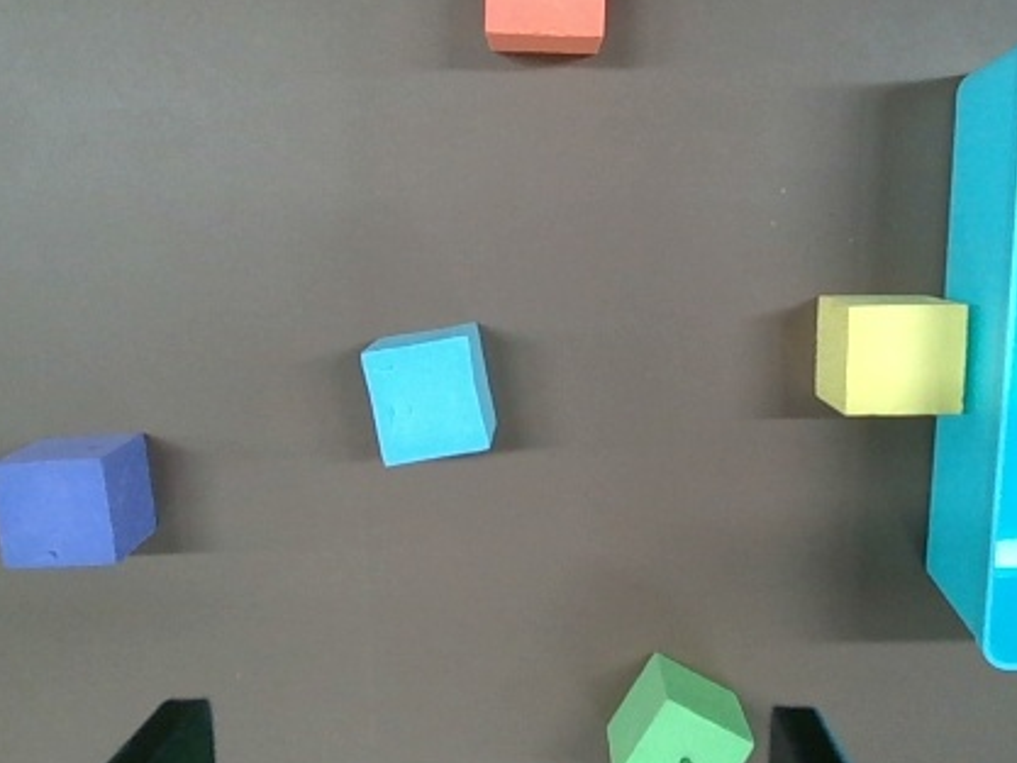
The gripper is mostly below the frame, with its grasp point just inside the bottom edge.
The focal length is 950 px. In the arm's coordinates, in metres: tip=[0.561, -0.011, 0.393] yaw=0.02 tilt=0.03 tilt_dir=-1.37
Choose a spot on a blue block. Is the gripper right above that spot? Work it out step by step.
Blue block: at (71, 496)
Going straight down, the gripper lands at: (533, 385)
Gap right in the image ≈ -0.247 m
Gap up in the image ≈ -0.048 m
Image right, in the arm's axes = (cos(yaw), sin(yaw)) = (cos(0.02), sin(0.02)) = (1.000, 0.020)
Image up, in the arm's axes = (-sin(yaw), cos(yaw)) = (-0.020, 1.000)
Move = gap right * image right + gap up * image up = -0.247 * (1.000, 0.020) + (-0.048) * (-0.020, 1.000) = (-0.246, -0.053) m
New position = tip + move = (0.561, -0.011) + (-0.246, -0.053) = (0.315, -0.064) m
Length of the move = sqrt((-0.246)^2 + (-0.053)^2) = 0.252 m
Lined up (within 0.02 m)? 0.252 >= 0.02, so no
